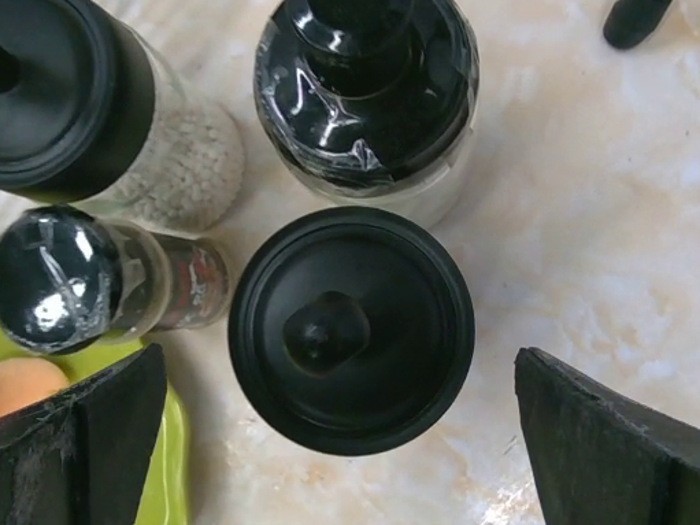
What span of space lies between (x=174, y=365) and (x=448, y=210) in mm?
138

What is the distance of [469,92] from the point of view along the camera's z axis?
0.15m

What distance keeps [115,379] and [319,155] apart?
7.0cm

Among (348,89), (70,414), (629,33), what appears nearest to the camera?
(70,414)

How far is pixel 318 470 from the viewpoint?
0.827 feet

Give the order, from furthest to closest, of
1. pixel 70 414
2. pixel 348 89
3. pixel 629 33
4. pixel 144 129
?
pixel 629 33
pixel 144 129
pixel 348 89
pixel 70 414

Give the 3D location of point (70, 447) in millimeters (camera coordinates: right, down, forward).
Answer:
(-46, 31, 97)

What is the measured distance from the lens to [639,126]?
0.24m

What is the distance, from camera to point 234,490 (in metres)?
0.26

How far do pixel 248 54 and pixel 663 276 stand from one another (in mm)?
202

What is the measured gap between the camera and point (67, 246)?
158 mm

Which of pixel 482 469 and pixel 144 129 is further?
pixel 482 469

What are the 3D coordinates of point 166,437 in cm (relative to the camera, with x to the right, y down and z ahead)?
(-7.6, 7.3, 24.5)

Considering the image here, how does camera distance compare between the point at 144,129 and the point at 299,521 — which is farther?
the point at 299,521

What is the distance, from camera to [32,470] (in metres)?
0.09

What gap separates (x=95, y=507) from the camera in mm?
106

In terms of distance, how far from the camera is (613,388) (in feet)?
0.78

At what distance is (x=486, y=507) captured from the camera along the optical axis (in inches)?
9.50

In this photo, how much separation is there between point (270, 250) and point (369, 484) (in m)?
0.14

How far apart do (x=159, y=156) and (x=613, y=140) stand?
7.05 inches

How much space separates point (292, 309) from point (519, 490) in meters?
0.15

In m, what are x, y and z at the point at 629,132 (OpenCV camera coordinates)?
(0.116, -0.054, 0.244)

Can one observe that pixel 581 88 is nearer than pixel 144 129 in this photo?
No
